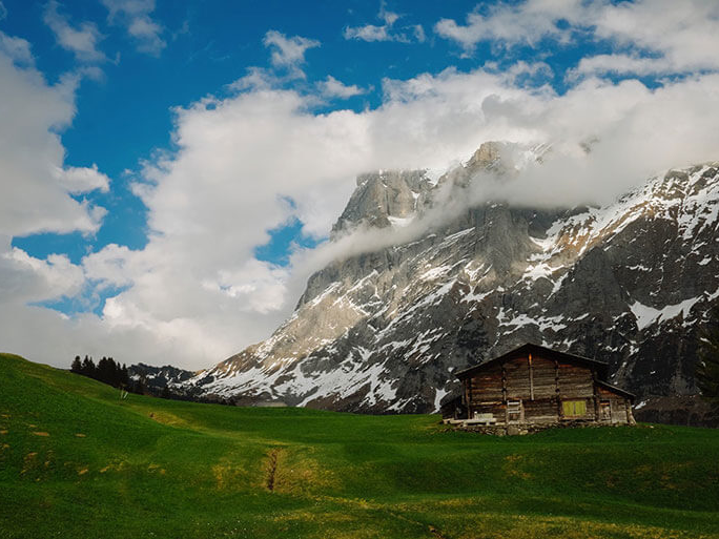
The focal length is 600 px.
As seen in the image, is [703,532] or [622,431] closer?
[703,532]

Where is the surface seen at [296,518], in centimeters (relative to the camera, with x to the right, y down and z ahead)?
(-305, 1221, 2923)

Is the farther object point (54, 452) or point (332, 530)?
point (54, 452)

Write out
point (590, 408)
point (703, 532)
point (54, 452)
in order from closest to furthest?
point (703, 532) → point (54, 452) → point (590, 408)

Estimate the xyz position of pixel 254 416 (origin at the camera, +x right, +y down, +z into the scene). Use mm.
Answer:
(-13831, 19562, 79354)

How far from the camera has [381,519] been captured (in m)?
28.8

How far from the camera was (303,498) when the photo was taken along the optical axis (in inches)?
1408

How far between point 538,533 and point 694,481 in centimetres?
1453

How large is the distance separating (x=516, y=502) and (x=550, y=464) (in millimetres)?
8652

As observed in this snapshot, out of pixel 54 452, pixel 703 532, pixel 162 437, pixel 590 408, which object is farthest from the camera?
pixel 590 408

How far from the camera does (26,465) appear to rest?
3633 cm

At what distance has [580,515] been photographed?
2939cm

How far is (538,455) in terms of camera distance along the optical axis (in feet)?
137

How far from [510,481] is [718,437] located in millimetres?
21043

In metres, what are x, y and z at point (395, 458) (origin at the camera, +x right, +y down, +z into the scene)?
(2.67, 13.85, 43.43)

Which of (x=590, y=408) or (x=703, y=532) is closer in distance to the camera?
(x=703, y=532)

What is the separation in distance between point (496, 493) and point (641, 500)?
26.5 ft

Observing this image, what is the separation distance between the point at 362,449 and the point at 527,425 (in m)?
22.3

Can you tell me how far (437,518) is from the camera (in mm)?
28366

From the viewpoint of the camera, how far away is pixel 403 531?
88.4 feet

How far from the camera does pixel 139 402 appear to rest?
78.7 metres

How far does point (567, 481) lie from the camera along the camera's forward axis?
37101 millimetres

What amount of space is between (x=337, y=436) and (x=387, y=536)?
34.8 meters
